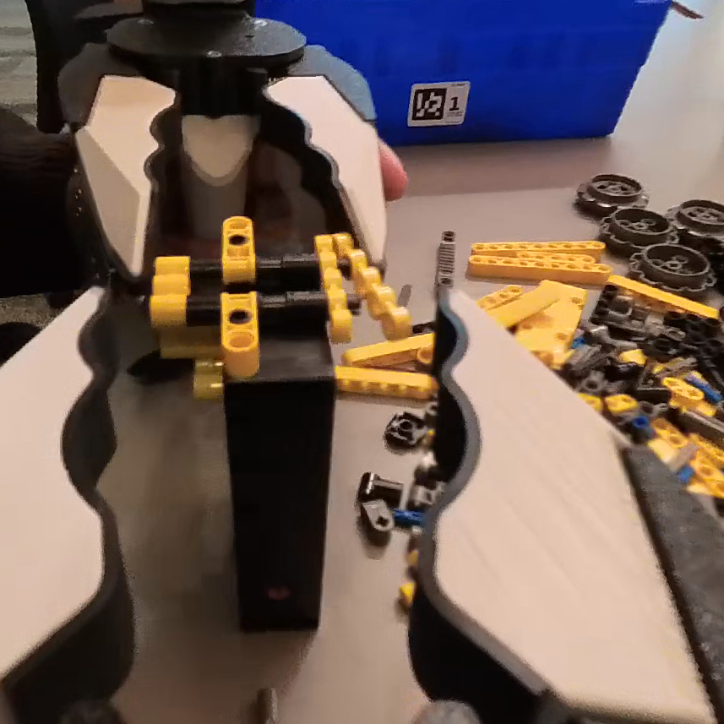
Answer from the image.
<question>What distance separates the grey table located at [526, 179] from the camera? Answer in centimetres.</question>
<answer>46 centimetres.</answer>
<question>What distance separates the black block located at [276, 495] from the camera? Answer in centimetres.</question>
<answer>16 centimetres.</answer>
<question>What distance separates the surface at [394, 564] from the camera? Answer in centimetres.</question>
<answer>23 centimetres.</answer>
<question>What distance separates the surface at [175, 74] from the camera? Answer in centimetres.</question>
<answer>23 centimetres.</answer>
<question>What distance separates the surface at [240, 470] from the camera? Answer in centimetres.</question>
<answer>16 centimetres.</answer>
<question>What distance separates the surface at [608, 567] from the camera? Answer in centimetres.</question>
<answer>8 centimetres.</answer>
